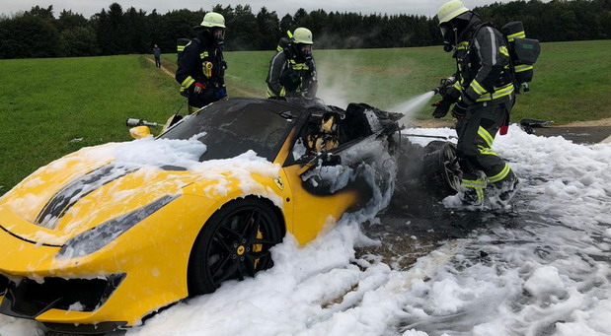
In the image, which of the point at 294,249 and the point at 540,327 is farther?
the point at 294,249

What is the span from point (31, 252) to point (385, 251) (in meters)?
2.72

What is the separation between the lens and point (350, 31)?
33.0 m

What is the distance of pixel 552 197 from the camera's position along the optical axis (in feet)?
17.5

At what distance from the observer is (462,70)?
16.8 feet

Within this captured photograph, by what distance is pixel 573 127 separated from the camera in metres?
9.63

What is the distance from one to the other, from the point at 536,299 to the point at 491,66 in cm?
250

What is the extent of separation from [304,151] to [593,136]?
6.98m

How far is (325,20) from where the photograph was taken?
45000 mm

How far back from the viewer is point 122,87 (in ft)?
68.8

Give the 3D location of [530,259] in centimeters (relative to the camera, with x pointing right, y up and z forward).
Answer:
(188, -77, 378)

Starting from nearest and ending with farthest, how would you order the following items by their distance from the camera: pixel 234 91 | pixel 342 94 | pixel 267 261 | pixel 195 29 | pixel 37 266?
pixel 37 266 → pixel 267 261 → pixel 195 29 → pixel 342 94 → pixel 234 91

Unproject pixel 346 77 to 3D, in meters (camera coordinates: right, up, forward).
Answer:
(2.19, 4.80, 23.86)

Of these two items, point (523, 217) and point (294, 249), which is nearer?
point (294, 249)

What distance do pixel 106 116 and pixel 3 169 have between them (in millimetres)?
5792

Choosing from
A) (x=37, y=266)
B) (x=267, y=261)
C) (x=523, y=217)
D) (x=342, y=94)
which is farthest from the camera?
(x=342, y=94)

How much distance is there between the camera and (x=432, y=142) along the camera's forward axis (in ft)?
18.9

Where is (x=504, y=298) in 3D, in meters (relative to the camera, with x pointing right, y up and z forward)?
(1.41, -0.92, 3.19)

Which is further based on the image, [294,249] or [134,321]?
[294,249]

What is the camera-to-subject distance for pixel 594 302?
3.05 meters

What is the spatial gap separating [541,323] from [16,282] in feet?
10.6

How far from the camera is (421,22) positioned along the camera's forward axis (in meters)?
31.4

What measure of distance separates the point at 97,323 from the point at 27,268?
51 cm
